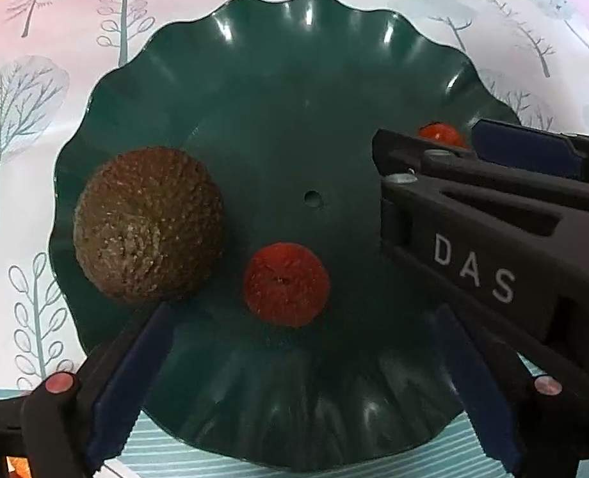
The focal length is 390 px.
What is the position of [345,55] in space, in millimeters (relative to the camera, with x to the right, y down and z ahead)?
(29, -104, 206)

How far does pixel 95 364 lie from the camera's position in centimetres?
8.5

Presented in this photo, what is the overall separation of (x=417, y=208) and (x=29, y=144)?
223 mm

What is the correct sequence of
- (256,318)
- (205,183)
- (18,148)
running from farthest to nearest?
1. (18,148)
2. (256,318)
3. (205,183)

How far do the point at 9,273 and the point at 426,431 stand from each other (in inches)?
8.49

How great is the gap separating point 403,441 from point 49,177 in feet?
0.717

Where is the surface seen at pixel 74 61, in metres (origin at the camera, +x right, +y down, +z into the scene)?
(-0.147, -0.114, 0.211)

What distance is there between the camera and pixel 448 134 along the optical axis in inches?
7.16

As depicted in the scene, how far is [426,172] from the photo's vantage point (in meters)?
0.098

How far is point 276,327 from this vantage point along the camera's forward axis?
0.169 m

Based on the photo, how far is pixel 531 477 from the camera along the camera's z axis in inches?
2.09

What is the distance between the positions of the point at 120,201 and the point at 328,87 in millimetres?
131

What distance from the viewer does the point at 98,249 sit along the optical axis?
0.127 m

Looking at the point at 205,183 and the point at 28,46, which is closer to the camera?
the point at 205,183

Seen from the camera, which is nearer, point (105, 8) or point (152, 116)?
point (152, 116)

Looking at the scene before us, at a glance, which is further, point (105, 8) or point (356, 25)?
point (105, 8)

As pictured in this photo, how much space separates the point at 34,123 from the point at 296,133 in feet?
0.530

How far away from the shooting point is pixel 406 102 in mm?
203

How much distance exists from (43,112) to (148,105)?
8.0cm

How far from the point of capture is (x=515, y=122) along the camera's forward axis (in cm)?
18.3

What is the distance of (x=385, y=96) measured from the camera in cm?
20.4

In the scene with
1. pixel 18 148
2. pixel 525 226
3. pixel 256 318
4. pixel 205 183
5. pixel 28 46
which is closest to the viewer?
pixel 525 226

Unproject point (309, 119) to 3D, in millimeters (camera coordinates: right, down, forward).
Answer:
(8, -62, 198)
